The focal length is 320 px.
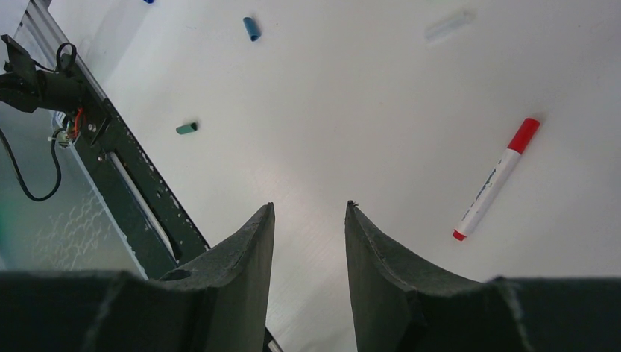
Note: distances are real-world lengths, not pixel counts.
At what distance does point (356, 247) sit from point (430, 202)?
9.02 inches

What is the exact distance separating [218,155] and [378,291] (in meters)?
0.393

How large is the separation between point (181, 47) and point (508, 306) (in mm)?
535

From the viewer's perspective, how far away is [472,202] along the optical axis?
0.297m

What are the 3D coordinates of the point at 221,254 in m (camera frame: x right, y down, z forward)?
(-0.025, 0.022, 0.089)

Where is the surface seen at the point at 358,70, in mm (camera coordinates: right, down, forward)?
(53, -116, 353)

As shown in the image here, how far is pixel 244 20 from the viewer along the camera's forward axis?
1.363 ft

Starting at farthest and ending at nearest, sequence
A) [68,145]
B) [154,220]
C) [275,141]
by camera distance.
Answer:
1. [68,145]
2. [154,220]
3. [275,141]

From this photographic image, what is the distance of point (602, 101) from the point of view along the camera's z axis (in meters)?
0.257

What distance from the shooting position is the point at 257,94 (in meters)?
0.412

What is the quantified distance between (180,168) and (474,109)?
38.7 centimetres

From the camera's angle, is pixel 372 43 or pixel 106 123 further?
pixel 106 123

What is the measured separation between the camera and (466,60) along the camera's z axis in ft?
0.997

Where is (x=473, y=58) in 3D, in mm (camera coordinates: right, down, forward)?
(155, -111, 301)

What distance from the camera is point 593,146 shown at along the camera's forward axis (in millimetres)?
258

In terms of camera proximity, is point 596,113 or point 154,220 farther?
point 154,220

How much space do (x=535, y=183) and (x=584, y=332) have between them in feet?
0.974

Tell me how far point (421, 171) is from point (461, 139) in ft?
0.155

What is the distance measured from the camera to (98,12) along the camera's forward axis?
22.80 inches

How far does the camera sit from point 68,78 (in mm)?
558

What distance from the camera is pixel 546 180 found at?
0.271m

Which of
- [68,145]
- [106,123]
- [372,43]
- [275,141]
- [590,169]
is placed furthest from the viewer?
[68,145]

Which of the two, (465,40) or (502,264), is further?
(465,40)
